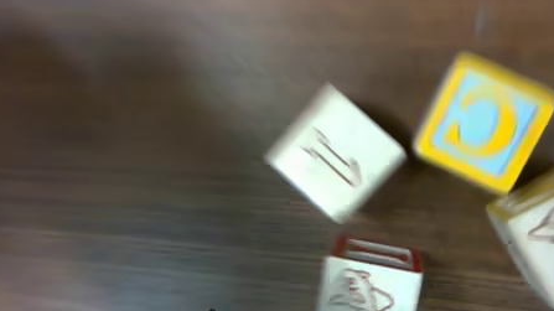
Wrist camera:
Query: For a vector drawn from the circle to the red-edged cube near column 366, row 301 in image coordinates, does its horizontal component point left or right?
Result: left
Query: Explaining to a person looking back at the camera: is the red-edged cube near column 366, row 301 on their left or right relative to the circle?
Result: right
